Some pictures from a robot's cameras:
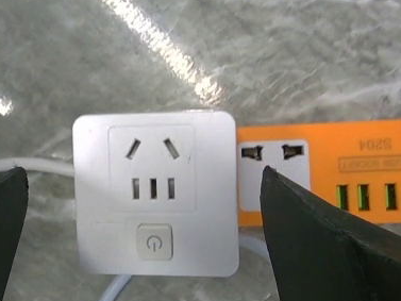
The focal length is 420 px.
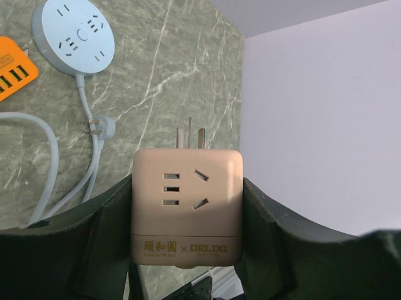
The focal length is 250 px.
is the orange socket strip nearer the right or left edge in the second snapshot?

Left.

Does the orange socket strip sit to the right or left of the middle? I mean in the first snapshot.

Right.

